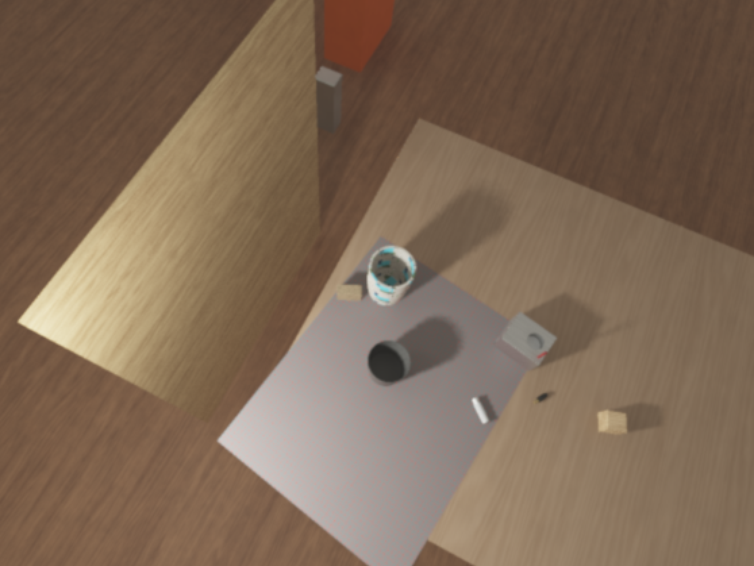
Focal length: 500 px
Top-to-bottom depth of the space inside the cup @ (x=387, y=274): 12 centimeters
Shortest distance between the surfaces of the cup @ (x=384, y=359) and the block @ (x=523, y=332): 20 centimeters
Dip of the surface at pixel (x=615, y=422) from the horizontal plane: 2 degrees
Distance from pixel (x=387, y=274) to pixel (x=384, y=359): 19 centimeters
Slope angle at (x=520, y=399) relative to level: 0 degrees
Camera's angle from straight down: 23 degrees
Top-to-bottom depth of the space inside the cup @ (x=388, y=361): 7 centimeters
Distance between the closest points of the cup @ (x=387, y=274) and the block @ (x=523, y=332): 21 centimeters
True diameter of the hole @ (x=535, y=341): 4 centimeters
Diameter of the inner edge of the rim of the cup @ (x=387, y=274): 9 centimeters
